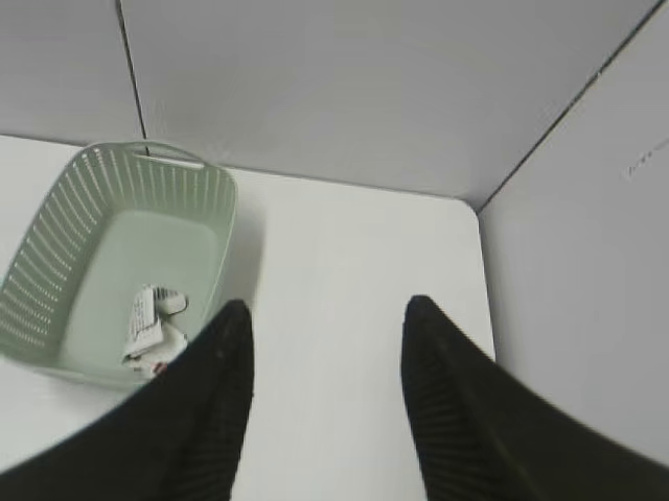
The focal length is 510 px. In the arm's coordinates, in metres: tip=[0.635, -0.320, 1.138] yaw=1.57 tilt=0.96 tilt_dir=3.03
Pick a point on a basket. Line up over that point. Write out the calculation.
Basket: at (62, 261)
Where the gripper would land: (262, 477)
Error right in the image ≈ -0.184 m
Error up in the image ≈ 0.170 m
Image right, in the arm's axes = (cos(yaw), sin(yaw)) = (cos(1.57), sin(1.57)) = (0.001, 1.000)
Image up, in the arm's axes = (-sin(yaw), cos(yaw)) = (-1.000, 0.001)
Move = error right * image right + error up * image up = -0.184 * (0.001, 1.000) + 0.170 * (-1.000, 0.001) = (-0.170, -0.184) m
Goal = tip + move = (0.635, -0.320) + (-0.170, -0.184) = (0.465, -0.504) m
Length of the move = sqrt((-0.170)^2 + (-0.184)^2) = 0.251 m
Lined up to begin with (within 0.02 m)? 0.251 >= 0.02, so no
